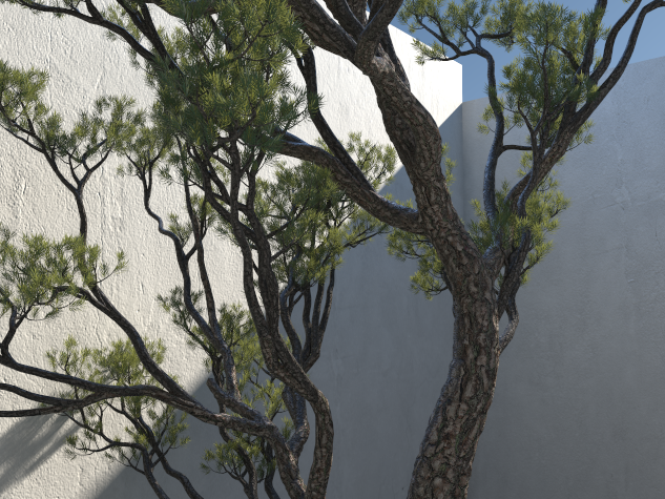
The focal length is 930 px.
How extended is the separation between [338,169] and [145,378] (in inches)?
53.4

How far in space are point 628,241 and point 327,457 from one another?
3196 mm

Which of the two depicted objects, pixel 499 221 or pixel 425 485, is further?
pixel 499 221

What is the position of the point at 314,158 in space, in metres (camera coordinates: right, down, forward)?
(-0.05, -0.26, 2.71)

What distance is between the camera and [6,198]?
344 centimetres

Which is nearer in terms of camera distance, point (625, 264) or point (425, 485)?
point (425, 485)

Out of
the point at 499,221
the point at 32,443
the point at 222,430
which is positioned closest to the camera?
the point at 499,221

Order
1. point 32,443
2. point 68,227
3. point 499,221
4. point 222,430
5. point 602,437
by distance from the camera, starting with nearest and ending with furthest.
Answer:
point 499,221 → point 222,430 → point 32,443 → point 68,227 → point 602,437

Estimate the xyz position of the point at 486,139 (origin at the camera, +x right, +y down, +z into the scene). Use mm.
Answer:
(979, -694, 5931)

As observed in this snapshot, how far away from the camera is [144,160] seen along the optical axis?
11.5 ft

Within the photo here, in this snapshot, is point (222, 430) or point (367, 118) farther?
point (367, 118)

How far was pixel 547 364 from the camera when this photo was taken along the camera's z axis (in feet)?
17.9

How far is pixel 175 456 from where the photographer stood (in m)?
3.90

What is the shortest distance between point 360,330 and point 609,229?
158 cm

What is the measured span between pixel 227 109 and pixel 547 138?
1140mm

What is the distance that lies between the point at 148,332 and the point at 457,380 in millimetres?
1797

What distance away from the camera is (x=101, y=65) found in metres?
3.85

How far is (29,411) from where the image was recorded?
2.66 meters

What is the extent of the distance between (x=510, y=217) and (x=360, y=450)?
2.46 metres

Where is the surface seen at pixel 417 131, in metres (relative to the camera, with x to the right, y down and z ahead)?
(0.22, -0.30, 2.40)

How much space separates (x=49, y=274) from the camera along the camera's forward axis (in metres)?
2.41

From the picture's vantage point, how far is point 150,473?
3218 mm

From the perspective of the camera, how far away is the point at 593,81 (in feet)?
9.22
